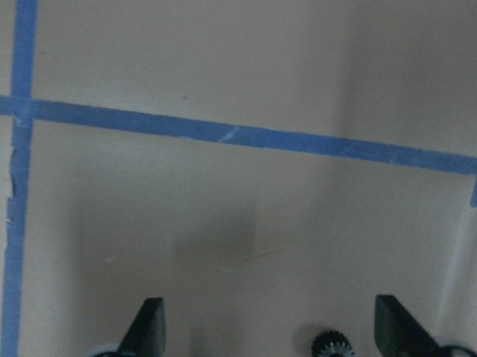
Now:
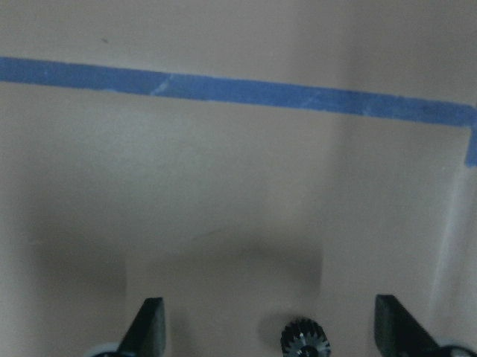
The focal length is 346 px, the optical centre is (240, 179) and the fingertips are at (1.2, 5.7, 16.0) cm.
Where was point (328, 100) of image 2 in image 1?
[361, 150]
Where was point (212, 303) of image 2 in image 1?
[255, 316]
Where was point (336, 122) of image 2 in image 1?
[367, 168]
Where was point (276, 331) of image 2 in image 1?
[308, 340]
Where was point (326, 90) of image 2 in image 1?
[360, 142]
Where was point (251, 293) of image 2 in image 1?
[289, 308]
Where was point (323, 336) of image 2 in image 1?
[349, 345]
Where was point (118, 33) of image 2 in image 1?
[195, 92]
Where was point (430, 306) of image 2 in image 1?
[438, 322]
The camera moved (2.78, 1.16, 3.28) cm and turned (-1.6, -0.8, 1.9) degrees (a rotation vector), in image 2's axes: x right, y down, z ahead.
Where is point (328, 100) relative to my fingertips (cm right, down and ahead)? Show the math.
Match in image 1: (361, 150)
Lens distortion: small
Without the rotation = (361, 150) rotated by (1.6, 0.8, -1.9) degrees = (366, 136)
Parallax in x = 366 - 328 = 38 px
Pixels from centre = 366 - 240 = 126 px
Depth = (focal length * move right - pixels from centre * move ahead) / parallax = (346 * 2.78 - 126 * 3.28) / 38 = (961.88 - 413.28) / 38 = 548.6 / 38 = 14.4 cm
Right of the camera = (x - centre x) * depth / focal length = (328 - 240) * 14.4 / 346 = 3.7 cm
Down from the camera = (y - centre y) * depth / focal length = (100 - 179) * 14.4 / 346 = -3.3 cm
From the fingertips = (right, down, depth) - fingertips = (3.7, -3.3, 14.4) - (1.2, 5.7, 16.0) = (2.5, -9.0, -1.6) cm
Between the fingers? no
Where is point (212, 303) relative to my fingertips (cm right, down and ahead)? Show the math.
Match in image 1: (255, 316)
Lens distortion: small
Without the rotation = (255, 316) rotated by (1.6, 0.8, -1.9) degrees = (264, 304)
Parallax in x = 264 - 212 = 52 px
Pixels from centre = 264 - 240 = 24 px
Depth = (focal length * move right - pixels from centre * move ahead) / parallax = (346 * 2.78 - 24 * 3.28) / 52 = (961.88 - 78.72) / 52 = 883.16 / 52 = 17.0 cm
Right of the camera = (x - centre x) * depth / focal length = (212 - 240) * 17.0 / 346 = -1.4 cm
Down from the camera = (y - centre y) * depth / focal length = (303 - 179) * 17.0 / 346 = 6.1 cm
From the fingertips = (right, down, depth) - fingertips = (-1.4, 6.1, 17.0) - (1.2, 5.7, 16.0) = (-2.6, 0.4, 1.0) cm
Between the fingers? maybe
